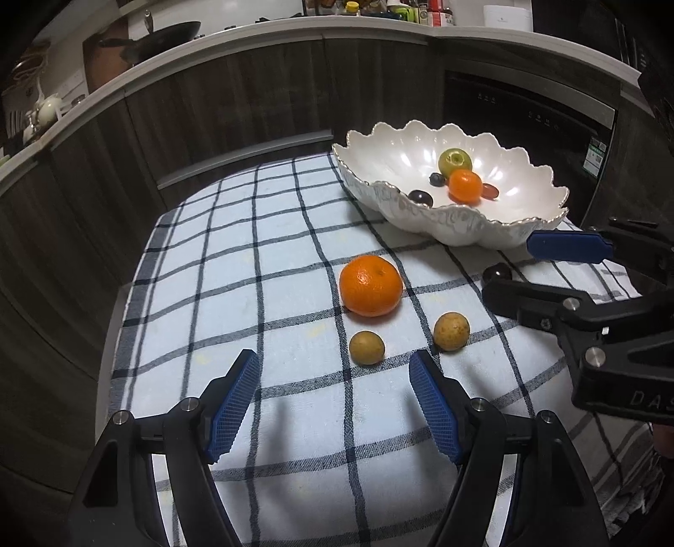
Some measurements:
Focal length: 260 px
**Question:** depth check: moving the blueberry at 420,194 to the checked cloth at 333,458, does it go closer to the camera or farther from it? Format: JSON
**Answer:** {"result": "closer"}

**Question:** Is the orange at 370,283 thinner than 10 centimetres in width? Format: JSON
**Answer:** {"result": true}

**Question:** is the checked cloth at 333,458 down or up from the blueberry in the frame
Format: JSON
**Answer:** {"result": "down"}

